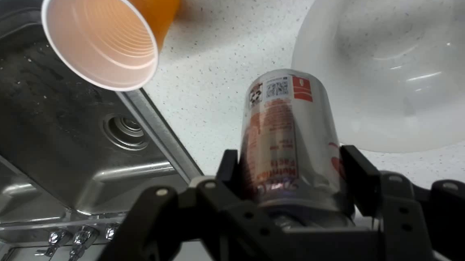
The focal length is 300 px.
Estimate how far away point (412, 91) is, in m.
0.339
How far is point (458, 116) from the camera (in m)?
0.321
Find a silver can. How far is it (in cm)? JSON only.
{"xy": [291, 165], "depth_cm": 13.5}
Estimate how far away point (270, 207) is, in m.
0.124
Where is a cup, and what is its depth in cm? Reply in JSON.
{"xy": [106, 24], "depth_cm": 25.9}
